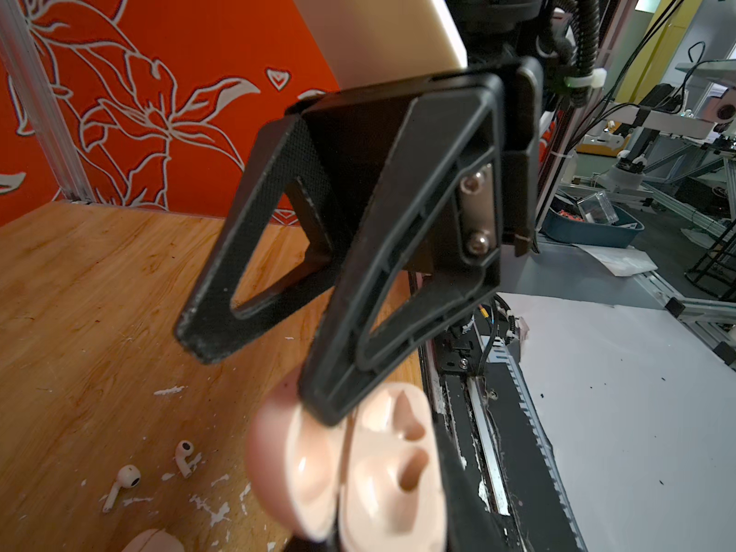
To group a napkin with the earbud at (185, 447), which side of the photo, left or right, should it be placed on?
Left.
Facing the same way as the lens, would the earbud at (185, 447) be off to your right or left?
Left.
